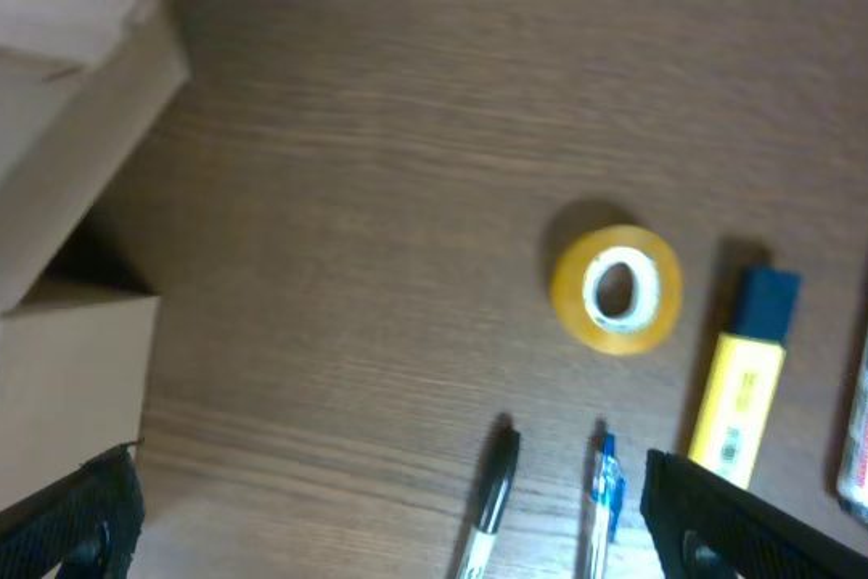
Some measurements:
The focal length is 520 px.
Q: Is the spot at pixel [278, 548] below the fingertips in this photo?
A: yes
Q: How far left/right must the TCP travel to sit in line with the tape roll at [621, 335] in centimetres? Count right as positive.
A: 10.0
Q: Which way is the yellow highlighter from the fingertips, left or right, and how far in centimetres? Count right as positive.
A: 15.7
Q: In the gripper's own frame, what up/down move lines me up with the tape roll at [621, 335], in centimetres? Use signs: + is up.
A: -4.5
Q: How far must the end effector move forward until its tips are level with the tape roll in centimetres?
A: 13.3
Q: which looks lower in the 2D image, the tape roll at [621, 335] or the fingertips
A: the fingertips
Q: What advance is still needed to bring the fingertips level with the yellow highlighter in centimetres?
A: 12.9
